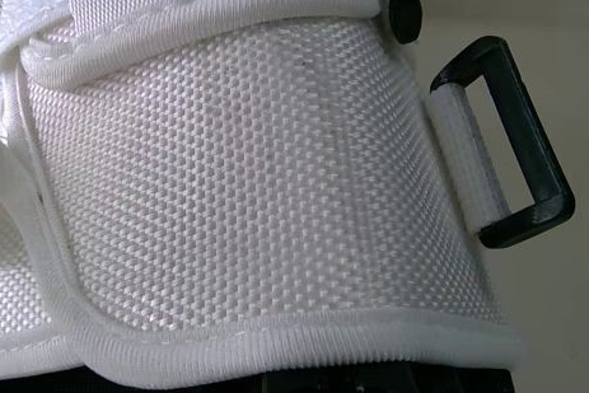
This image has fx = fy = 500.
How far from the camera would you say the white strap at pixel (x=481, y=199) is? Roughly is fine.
9 cm

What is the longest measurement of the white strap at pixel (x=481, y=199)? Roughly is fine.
3 cm

